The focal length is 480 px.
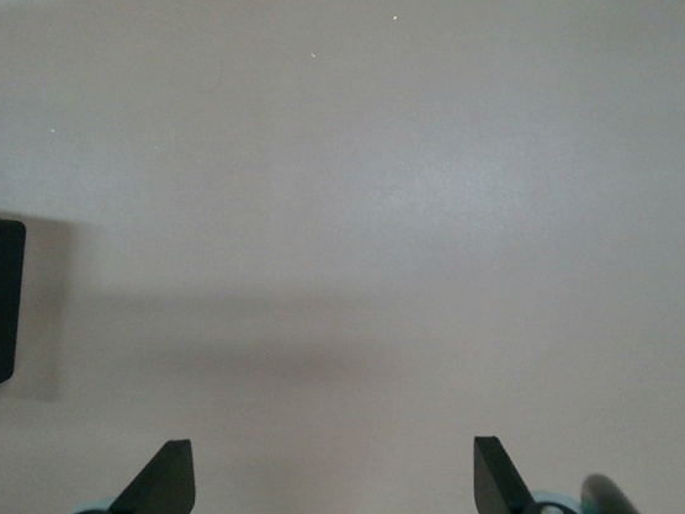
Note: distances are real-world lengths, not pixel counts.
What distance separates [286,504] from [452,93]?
606mm

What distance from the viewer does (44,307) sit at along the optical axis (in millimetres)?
675

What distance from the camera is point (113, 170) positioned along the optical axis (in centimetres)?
65.4

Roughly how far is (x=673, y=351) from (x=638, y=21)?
0.43 m

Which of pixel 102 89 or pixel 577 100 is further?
pixel 102 89

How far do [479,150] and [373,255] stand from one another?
0.19 metres

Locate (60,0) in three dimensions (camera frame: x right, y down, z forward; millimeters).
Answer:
(-366, -334, 645)

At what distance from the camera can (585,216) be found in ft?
2.00

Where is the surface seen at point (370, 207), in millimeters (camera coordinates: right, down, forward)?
(37, -65, 630)

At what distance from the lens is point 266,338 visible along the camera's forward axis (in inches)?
25.68

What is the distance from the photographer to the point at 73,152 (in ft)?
2.15

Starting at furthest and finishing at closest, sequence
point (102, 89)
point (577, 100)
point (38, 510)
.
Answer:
point (38, 510) → point (102, 89) → point (577, 100)

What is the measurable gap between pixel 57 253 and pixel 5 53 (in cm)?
26.9

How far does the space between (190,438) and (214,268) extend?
24.4cm

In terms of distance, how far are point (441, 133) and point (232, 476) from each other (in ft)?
1.81

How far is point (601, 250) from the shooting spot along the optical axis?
2.000 feet

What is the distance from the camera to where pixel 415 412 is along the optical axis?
0.64m

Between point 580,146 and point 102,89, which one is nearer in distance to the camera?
point 580,146

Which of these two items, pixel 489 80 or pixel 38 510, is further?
pixel 38 510

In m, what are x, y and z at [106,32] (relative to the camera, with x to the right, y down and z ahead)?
(-0.308, -0.293, 0.643)

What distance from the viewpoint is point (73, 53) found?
2.126ft

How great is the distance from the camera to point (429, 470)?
2.120 feet

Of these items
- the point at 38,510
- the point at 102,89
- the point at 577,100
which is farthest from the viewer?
the point at 38,510
